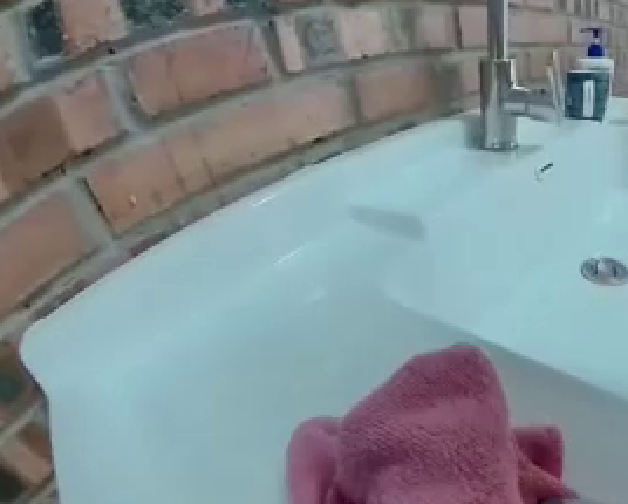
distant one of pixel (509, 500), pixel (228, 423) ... pixel (228, 423)
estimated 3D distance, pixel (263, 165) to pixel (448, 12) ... 30 centimeters
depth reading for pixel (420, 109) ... 41 centimeters
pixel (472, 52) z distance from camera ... 44 centimeters
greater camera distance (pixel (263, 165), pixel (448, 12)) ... pixel (448, 12)
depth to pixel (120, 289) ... 27 centimeters
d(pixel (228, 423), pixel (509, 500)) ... 16 centimeters
